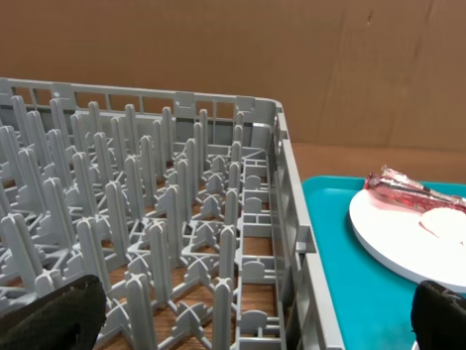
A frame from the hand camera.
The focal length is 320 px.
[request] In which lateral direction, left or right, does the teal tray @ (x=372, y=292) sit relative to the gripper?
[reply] right
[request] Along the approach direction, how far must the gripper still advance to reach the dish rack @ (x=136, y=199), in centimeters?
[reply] approx. 22.8 cm
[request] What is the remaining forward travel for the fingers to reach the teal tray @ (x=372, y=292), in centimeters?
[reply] approx. 16.2 cm
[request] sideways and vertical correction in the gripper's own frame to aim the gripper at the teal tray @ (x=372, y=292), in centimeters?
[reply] right: 11.0 cm and down: 16.5 cm
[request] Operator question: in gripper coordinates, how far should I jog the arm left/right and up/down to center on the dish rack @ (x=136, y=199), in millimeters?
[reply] left: 132 mm and down: 98 mm
